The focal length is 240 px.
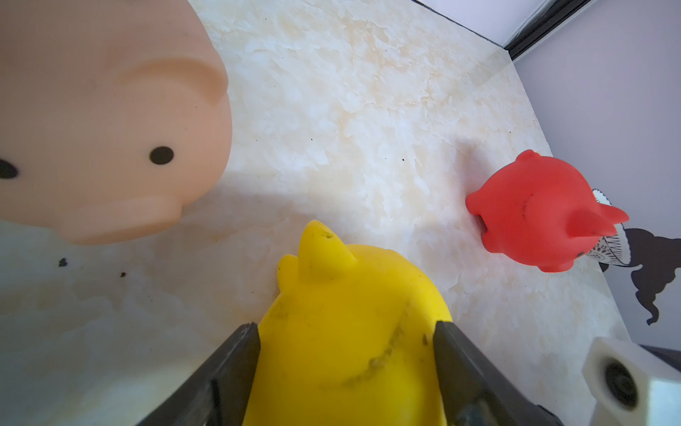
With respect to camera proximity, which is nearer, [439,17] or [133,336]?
[133,336]

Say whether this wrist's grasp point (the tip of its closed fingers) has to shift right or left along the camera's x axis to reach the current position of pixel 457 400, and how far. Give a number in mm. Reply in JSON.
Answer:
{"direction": "right", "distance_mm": 38}

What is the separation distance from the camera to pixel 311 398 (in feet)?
0.259

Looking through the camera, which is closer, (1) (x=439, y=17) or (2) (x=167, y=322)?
(2) (x=167, y=322)

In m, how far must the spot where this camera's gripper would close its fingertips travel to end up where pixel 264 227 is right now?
0.104

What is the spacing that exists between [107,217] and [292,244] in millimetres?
110

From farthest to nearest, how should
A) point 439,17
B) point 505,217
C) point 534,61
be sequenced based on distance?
point 534,61
point 439,17
point 505,217

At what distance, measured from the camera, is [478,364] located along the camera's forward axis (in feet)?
0.230

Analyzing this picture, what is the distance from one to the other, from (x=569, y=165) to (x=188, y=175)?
0.336m

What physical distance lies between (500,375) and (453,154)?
299 millimetres

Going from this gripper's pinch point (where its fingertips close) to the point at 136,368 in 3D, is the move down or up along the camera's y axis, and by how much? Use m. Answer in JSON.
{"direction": "down", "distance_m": 0.029}

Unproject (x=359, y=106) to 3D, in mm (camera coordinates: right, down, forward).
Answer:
(18, -100, 260)

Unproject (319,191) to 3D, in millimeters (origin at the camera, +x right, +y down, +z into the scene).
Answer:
(-20, -11, 205)

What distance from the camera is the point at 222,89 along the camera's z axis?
92mm

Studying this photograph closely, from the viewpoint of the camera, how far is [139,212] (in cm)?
9.0

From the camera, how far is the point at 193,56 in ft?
0.239

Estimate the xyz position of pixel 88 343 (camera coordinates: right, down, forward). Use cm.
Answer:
(-12.5, 6.4, 11.7)

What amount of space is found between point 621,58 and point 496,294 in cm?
56.1

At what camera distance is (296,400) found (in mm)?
80

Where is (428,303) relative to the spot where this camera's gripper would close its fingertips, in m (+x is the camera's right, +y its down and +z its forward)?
(0.036, -0.012, 0.004)

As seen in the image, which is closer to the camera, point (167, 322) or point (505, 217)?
point (167, 322)

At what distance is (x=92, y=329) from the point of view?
4.70 inches

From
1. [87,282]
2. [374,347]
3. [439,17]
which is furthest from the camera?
[439,17]

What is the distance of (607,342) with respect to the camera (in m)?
0.133

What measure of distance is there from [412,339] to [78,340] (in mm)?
158

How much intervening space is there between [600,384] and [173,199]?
0.773 feet

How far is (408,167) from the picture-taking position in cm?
27.2
